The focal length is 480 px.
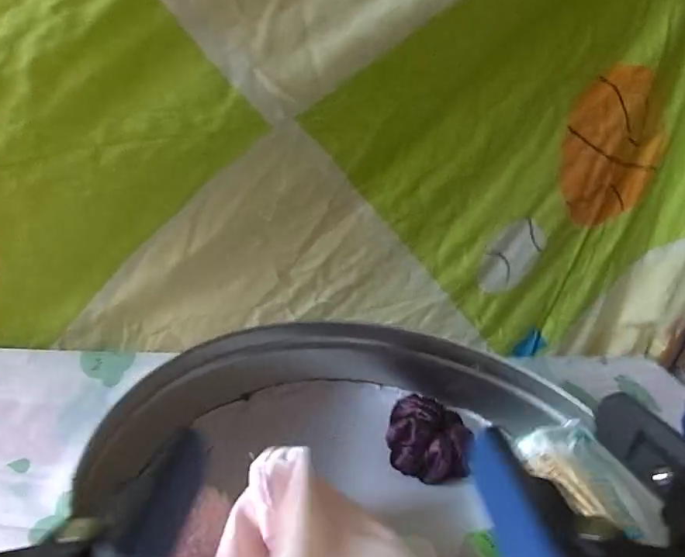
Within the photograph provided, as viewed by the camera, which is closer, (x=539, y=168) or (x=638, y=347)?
(x=539, y=168)

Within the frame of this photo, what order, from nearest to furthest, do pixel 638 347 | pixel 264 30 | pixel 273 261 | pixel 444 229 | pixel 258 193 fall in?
pixel 264 30
pixel 258 193
pixel 273 261
pixel 444 229
pixel 638 347

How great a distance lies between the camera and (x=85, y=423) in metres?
0.244

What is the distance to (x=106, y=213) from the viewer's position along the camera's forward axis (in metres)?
0.262

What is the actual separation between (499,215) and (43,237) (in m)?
0.331

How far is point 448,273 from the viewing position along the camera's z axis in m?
0.375

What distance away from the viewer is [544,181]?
0.361 m

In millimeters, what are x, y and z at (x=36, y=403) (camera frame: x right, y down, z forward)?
(-194, 76, 247)

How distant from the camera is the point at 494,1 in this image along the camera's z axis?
26.9 centimetres

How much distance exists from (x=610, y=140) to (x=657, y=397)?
10.62 inches

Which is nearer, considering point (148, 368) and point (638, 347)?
point (148, 368)

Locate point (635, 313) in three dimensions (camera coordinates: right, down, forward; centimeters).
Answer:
(33.0, 3.3, 46.0)

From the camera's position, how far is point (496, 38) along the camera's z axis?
0.958 feet

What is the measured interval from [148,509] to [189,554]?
75mm

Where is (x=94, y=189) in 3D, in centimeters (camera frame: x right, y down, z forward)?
(-14.5, -5.4, 24.8)

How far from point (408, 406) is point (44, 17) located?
30.0cm

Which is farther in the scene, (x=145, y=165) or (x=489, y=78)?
(x=489, y=78)

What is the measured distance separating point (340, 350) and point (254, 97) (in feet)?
0.528

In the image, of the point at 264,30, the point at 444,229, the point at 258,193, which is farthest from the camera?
the point at 444,229

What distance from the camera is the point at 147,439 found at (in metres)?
0.204

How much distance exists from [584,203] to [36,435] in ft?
1.489

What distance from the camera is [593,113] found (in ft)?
1.130

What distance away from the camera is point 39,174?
22.7 cm
